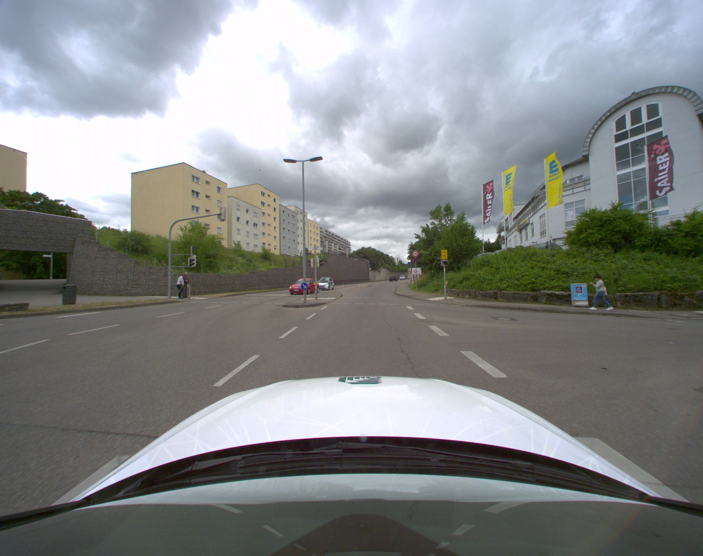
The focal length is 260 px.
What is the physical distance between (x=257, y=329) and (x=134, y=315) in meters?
6.59

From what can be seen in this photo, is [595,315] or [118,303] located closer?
[595,315]

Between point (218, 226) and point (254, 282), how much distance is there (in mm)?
27221

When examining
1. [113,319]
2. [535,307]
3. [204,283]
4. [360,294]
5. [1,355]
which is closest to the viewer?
[1,355]

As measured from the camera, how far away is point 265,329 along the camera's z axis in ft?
24.9

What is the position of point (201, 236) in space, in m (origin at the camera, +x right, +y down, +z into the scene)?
(-15.58, -3.91, 26.44)

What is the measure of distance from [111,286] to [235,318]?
54.1 feet

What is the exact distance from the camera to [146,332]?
292 inches

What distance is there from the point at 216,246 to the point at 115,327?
24746 mm

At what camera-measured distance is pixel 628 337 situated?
6.64m

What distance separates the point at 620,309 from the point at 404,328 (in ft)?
35.1

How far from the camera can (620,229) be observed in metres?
15.5

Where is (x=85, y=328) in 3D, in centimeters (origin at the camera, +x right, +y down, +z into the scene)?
(-829, 158, 805)

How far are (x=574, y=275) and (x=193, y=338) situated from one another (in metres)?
17.5

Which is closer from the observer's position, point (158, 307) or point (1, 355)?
point (1, 355)

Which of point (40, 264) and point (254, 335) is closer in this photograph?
point (254, 335)

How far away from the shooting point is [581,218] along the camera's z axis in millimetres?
17957

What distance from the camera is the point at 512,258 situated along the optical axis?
18.2 meters

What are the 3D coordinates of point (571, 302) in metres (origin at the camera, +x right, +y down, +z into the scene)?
(11.06, 1.32, 13.54)

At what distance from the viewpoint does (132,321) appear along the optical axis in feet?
30.3

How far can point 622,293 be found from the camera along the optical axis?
41.2 feet

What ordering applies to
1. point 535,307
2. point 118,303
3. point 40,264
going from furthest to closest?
point 40,264 → point 118,303 → point 535,307

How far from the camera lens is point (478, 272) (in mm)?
18583
